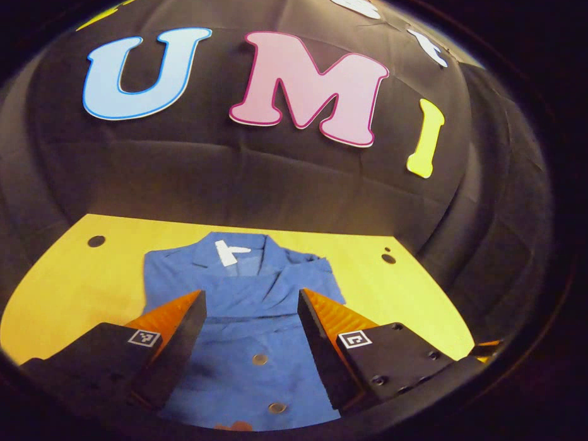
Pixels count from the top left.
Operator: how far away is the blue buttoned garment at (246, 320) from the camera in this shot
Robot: 290 mm
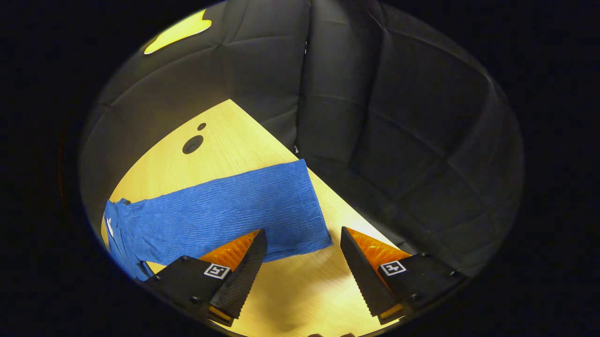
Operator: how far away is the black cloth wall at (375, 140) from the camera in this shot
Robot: 526 mm
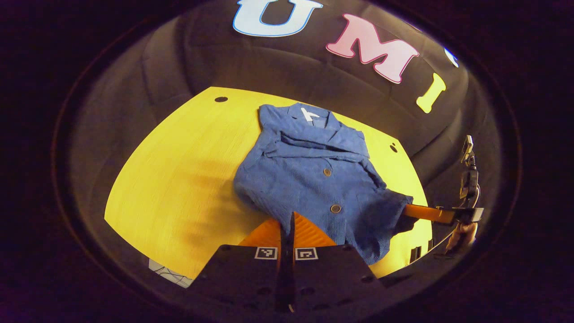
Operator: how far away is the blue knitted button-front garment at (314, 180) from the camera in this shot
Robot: 317 mm
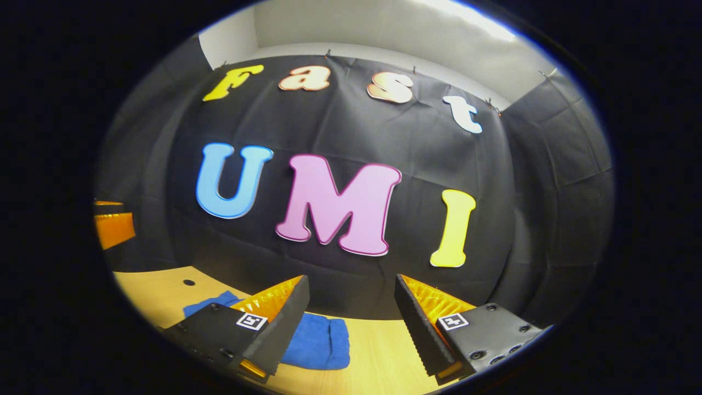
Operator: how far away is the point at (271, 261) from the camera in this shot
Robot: 460 mm
